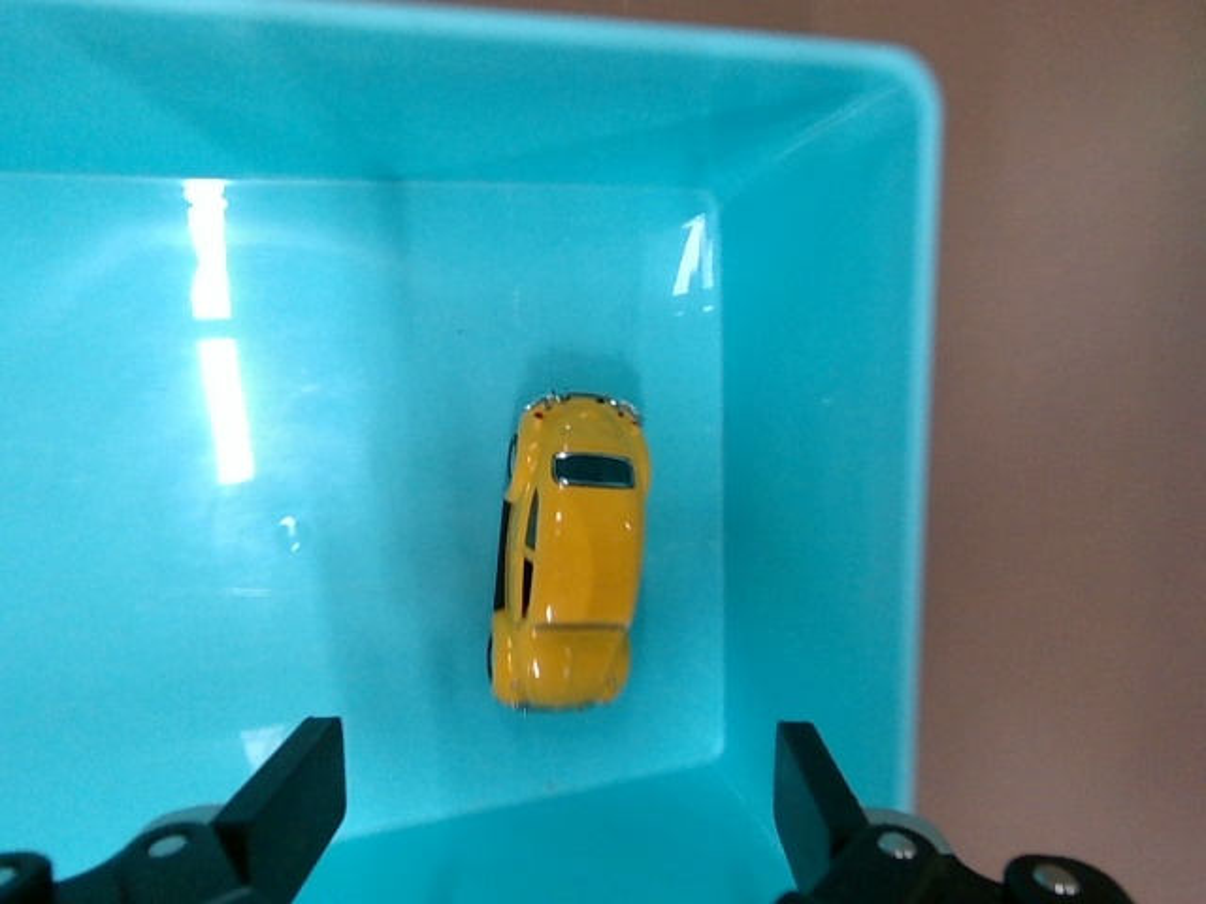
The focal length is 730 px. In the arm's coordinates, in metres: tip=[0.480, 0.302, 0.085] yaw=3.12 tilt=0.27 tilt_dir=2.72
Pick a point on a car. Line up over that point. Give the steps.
Car: at (566, 575)
Spot straight below the gripper: (522, 621)
Gap right in the image ~ 0.013 m
Gap up in the image ~ 0.015 m
Image right, in the arm's axes = (cos(yaw), sin(yaw)) = (cos(3.12), sin(3.12)) = (-1.000, 0.022)
Image up, in the arm's axes = (-sin(yaw), cos(yaw)) = (-0.022, -1.000)
Move = gap right * image right + gap up * image up = 0.013 * (-1.000, 0.022) + 0.015 * (-0.022, -1.000) = (-0.013, -0.015) m
Target = tip + move = (0.480, 0.302) + (-0.013, -0.015) = (0.467, 0.287) m
Length of the move = sqrt((-0.013)**2 + (-0.015)**2) = 0.01985 m
Lined up to begin with (within 0.02 m)? 0.01985 < 0.02, so yes
